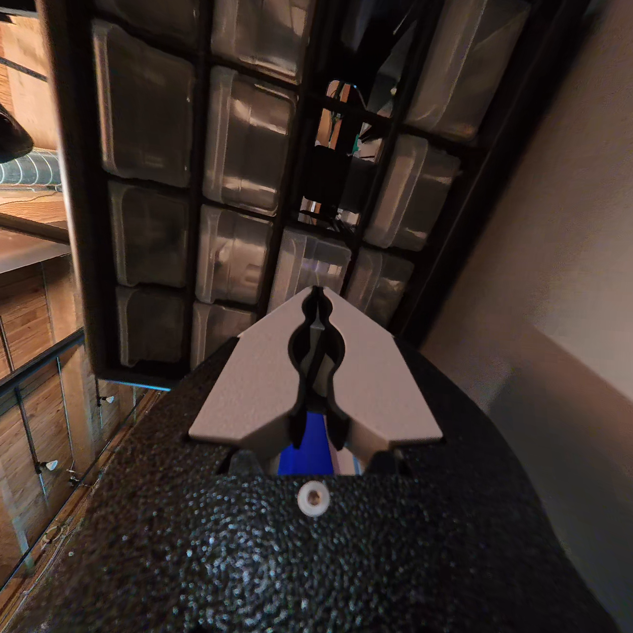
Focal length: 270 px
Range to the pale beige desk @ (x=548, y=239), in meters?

Roughly 0.110 meters from the viewpoint.

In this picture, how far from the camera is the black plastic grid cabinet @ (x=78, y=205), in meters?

It's about 0.132 meters away.

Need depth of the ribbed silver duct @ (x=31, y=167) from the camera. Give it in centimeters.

Approximately 184.2 centimeters.

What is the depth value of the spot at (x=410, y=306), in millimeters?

The camera is 169 millimeters from the spot at (x=410, y=306).

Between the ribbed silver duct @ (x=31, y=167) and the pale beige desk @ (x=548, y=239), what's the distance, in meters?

Best guess: 2.882 meters.

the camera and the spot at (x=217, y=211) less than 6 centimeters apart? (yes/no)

No

